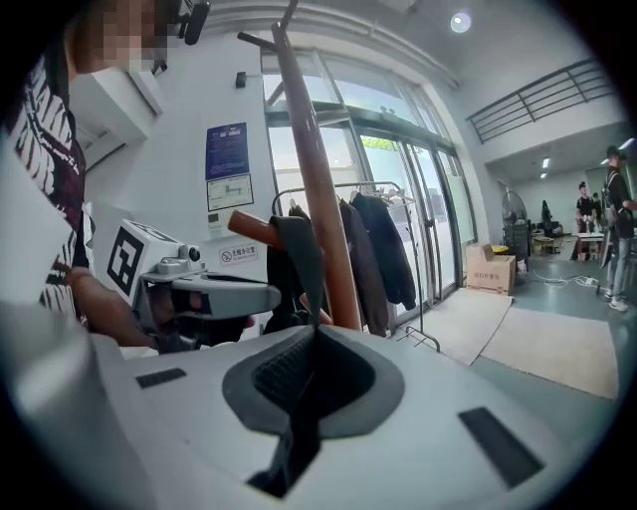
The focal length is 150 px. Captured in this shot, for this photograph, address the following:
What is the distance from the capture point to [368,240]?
31.12 inches

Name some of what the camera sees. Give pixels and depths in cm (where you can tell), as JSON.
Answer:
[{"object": "strap", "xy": [298, 261]}, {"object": "peg", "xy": [249, 227], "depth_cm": 10.9}]

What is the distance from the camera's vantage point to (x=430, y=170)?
1.83m

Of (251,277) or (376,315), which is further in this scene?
(251,277)

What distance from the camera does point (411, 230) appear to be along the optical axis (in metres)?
1.12

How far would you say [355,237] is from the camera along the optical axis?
2.550ft

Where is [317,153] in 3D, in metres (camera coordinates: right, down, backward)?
(-0.002, -0.107, -0.144)

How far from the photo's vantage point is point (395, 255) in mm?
771

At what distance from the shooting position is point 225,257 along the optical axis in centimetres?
84.9

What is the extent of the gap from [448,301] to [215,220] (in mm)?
2812

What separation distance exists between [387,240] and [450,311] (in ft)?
5.58

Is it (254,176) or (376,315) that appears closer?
(376,315)

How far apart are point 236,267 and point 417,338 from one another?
1809mm

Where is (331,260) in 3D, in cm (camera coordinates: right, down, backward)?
(1.2, 0.7, -14.2)

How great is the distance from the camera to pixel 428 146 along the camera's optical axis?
6.029 ft

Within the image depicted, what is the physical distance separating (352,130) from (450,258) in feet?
7.47

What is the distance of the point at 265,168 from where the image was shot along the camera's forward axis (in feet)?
2.90

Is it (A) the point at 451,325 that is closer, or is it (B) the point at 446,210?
(A) the point at 451,325
